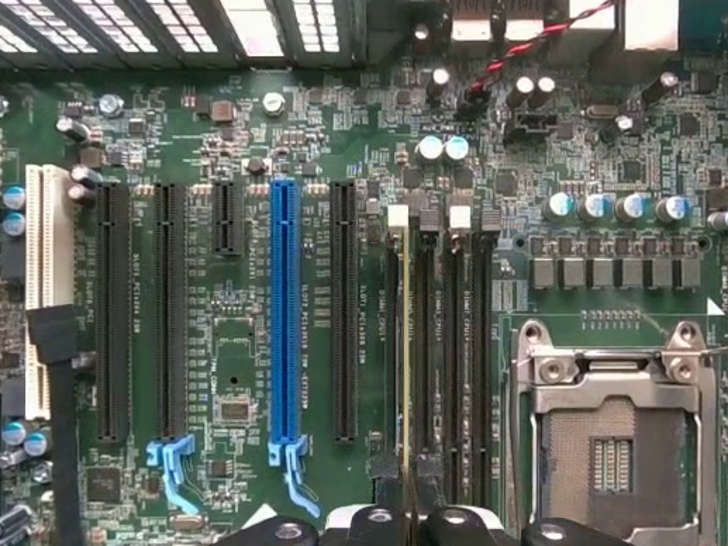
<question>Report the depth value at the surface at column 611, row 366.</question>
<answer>194 mm.</answer>
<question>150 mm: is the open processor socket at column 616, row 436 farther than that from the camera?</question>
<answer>Yep.</answer>
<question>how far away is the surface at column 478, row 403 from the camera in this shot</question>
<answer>194 mm.</answer>
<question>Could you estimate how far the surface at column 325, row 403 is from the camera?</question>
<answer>198 mm.</answer>
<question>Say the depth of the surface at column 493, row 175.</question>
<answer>201 mm.</answer>
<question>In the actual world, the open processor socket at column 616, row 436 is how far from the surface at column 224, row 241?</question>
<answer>155 mm.</answer>
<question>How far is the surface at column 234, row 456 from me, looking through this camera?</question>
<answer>198 mm.</answer>
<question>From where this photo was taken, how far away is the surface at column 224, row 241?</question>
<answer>194 mm.</answer>
